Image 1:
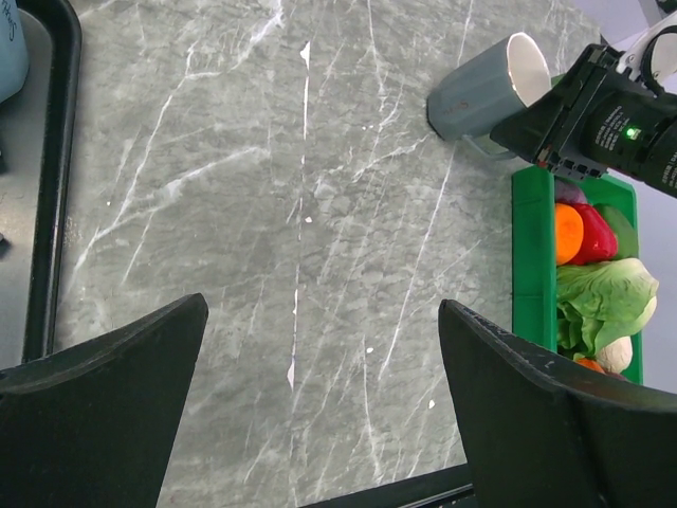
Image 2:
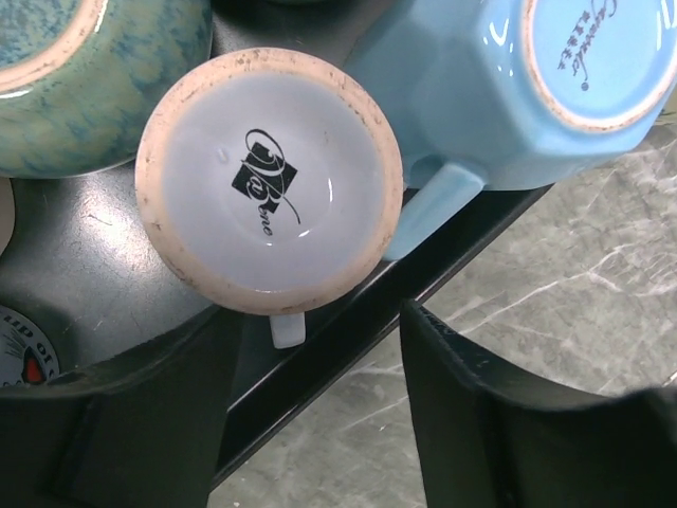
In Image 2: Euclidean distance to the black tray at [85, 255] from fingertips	0.113 meters
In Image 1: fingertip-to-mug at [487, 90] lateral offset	right: 0.148 meters
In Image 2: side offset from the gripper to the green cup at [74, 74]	left: 0.057 meters
